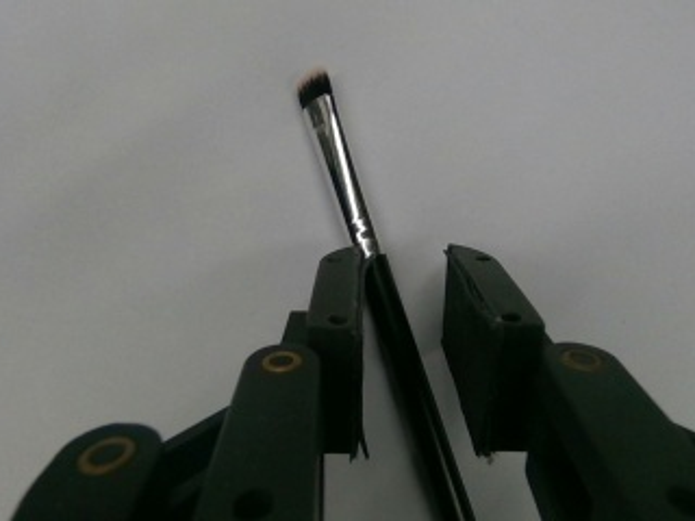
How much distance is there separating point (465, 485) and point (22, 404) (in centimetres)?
10.5

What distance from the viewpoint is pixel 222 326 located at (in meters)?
0.113

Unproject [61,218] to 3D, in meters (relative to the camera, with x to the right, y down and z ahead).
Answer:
(-0.071, -0.011, 0.118)

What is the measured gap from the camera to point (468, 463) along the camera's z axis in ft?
0.350

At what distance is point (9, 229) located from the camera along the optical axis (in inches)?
4.64

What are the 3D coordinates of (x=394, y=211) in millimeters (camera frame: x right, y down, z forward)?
(11, -12, 115)

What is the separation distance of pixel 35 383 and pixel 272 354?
7.6cm

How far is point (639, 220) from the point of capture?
113 millimetres

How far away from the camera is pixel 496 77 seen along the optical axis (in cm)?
11.9

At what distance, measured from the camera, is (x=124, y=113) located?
4.77 inches

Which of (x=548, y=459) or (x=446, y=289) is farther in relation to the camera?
(x=446, y=289)

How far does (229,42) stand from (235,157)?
0.103 ft

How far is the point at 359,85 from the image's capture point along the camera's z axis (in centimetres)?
12.0

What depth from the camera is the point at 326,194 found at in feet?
0.382

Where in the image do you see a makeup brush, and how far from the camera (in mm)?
(352,211), 115 mm

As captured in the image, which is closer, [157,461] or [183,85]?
[157,461]

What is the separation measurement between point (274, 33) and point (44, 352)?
0.320 feet
